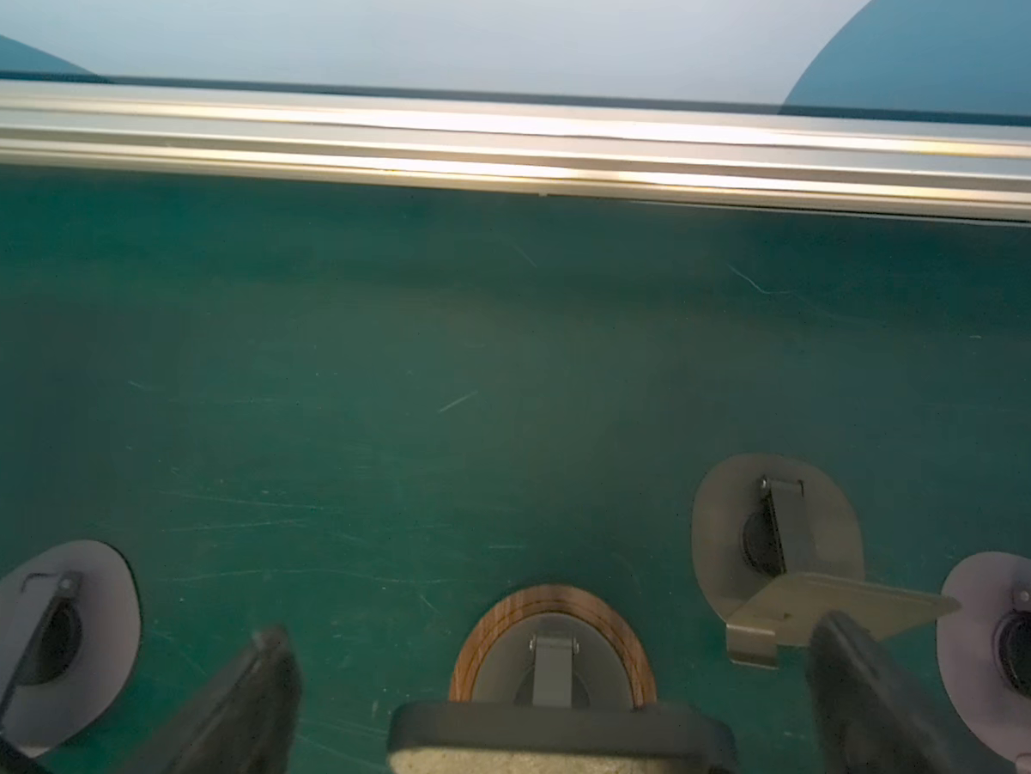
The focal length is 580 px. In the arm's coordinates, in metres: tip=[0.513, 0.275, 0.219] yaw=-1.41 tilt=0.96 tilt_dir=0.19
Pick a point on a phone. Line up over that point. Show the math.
Phone: pixel (560, 730)
Spot straight below the gripper: (552, 651)
Offset right in the image ≈ 0.004 m
Offset up in the image ≈ -0.013 m
Image right, in the arm's axes = (cos(yaw), sin(yaw)) = (cos(-1.41), sin(-1.41)) = (0.160, -0.987)
Image up, in the arm's axes = (-sin(yaw), cos(yaw)) = (0.987, 0.160)
Move = offset right × image right + offset up × image up = 0.004 × (0.160, -0.987) + (-0.013) × (0.987, 0.160) = (-0.012, -0.006) m
Target = tip + move = (0.513, 0.275) + (-0.012, -0.006) = (0.501, 0.269) m
Distance to move = √((-0.012)² + (-0.006)²) = 0.013 m
Lined up already (within 0.02 m)? 0.013 < 0.02, so yes
